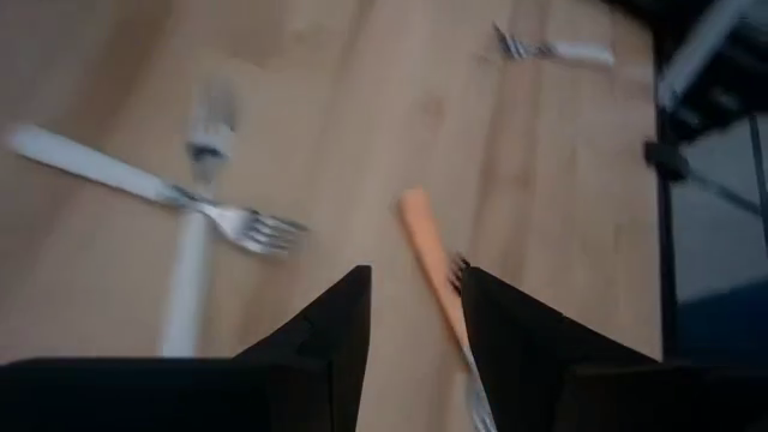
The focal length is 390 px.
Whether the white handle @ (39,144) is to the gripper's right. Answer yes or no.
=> No.
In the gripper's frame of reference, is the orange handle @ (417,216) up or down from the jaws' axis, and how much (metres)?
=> Down: 0.036 m.
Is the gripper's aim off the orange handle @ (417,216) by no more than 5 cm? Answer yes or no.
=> Yes.
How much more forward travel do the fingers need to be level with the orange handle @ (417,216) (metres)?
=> 0.162 m.
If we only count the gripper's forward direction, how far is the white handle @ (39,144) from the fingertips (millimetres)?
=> 115 mm.
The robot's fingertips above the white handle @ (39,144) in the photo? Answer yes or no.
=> No.
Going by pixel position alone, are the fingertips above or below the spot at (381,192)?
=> Below.
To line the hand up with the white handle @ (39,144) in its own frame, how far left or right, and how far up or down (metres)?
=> Left: 0.202 m, up: 0.022 m.
